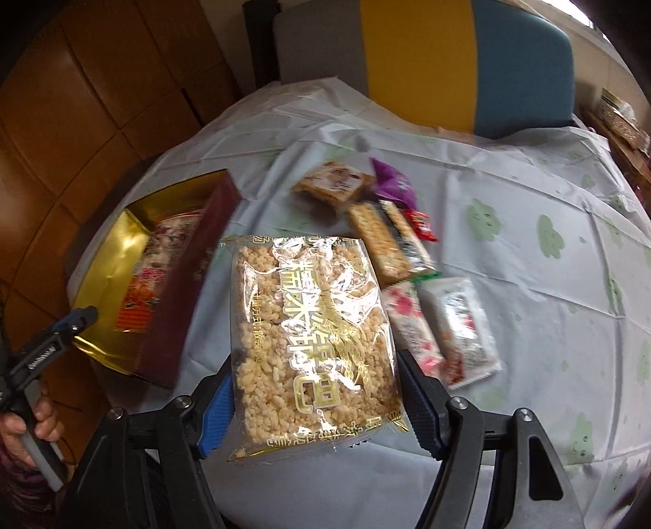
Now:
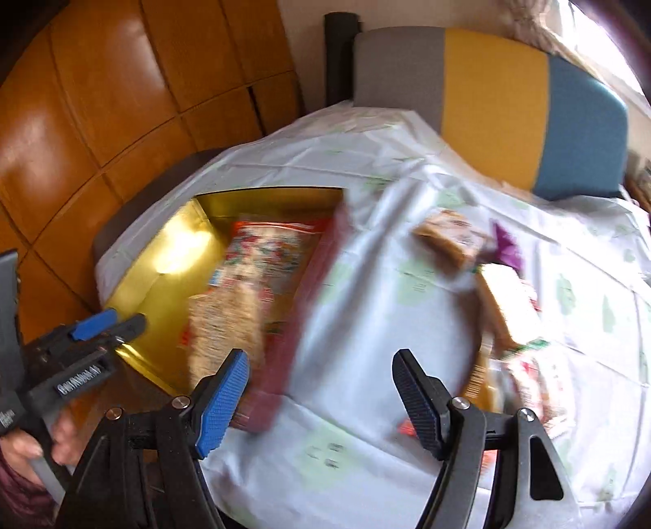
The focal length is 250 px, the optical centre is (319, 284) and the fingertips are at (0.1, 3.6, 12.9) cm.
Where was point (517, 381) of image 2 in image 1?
[393, 318]
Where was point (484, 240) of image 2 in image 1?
[363, 180]
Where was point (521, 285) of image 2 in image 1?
[402, 216]
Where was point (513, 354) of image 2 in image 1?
[386, 289]
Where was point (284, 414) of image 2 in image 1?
[185, 370]
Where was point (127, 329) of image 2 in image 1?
[80, 320]
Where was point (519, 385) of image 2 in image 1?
[398, 324]
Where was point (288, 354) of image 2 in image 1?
[180, 318]
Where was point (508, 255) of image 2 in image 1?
[386, 189]
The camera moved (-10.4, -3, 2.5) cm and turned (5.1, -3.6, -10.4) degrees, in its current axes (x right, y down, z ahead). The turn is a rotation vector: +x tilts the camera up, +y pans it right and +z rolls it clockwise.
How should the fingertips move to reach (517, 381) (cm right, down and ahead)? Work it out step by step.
Same point in image 1: (393, 318)
Lens distortion: too large to triangulate
Depth ≈ 14.4 cm
Right of the camera ≈ 15.9 cm
Down from the camera ≈ 7.8 cm
From the fingertips = (right, down, depth) - fingertips = (15.9, 7.8, 14.4) - (0.1, 3.6, 12.9) = (15.8, 4.2, 1.5) cm
Between the fingers? no
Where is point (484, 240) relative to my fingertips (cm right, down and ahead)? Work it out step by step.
Same point in image 1: (363, 180)
Lens distortion: too large to triangulate
Depth ≈ 23.5 cm
Right of the camera ≈ 18.6 cm
Down from the camera ≈ -4.9 cm
From the fingertips = (right, down, depth) - fingertips = (18.6, -4.9, 23.5) - (0.1, 3.6, 12.9) = (18.5, -8.5, 10.6) cm
Between the fingers? no
